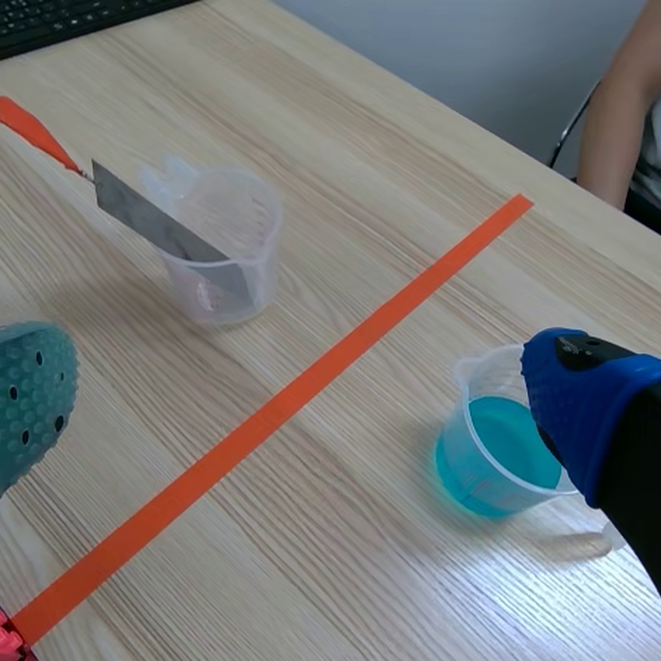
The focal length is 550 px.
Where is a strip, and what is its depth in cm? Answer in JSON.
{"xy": [135, 533], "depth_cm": 33.4}
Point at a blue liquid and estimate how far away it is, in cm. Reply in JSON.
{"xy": [503, 421], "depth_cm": 37.3}
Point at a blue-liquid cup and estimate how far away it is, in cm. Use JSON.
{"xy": [500, 470], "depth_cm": 29.4}
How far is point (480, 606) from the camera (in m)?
0.333
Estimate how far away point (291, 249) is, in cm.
48.0
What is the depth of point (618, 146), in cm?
74.0
